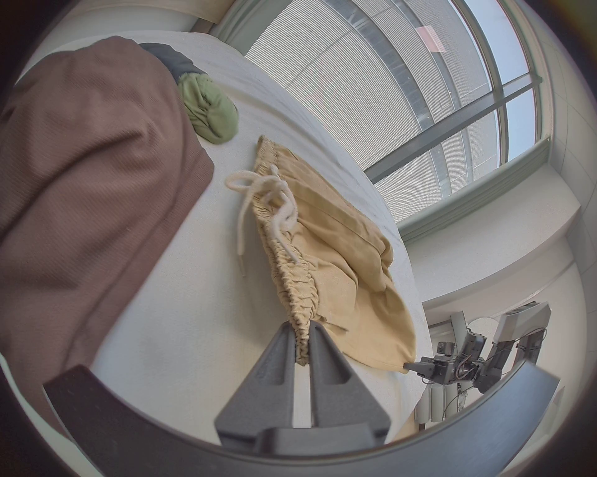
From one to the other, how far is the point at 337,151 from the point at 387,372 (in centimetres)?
84.8

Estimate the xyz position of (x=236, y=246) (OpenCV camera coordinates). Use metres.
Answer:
(-0.062, 0.008, 0.156)

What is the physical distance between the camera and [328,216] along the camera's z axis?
0.665ft

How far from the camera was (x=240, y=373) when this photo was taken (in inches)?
4.05

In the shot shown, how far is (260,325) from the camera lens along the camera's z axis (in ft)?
0.448

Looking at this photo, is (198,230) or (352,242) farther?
(352,242)

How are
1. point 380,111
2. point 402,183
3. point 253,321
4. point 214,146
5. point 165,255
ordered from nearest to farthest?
point 165,255, point 253,321, point 214,146, point 380,111, point 402,183

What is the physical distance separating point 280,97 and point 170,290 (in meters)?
0.754

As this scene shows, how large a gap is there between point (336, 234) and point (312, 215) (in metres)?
0.039

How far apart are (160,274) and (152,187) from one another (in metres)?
0.067

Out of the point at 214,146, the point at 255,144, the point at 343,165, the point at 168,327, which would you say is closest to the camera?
the point at 168,327

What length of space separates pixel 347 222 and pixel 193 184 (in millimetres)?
185

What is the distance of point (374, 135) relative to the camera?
3.618ft

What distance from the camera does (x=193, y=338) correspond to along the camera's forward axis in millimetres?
94

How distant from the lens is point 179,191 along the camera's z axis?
125 mm

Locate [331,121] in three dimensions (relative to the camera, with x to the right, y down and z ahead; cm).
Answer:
(25.3, -89.0, 104.0)

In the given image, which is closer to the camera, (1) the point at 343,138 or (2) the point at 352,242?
(2) the point at 352,242

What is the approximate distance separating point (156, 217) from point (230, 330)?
0.110m

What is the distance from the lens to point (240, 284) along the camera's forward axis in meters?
0.141

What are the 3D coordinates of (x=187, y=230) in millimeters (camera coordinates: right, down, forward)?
(-99, -7, 127)

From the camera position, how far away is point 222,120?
0.178m

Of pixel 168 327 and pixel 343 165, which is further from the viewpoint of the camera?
pixel 343 165

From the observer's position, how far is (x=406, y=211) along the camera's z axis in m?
1.623
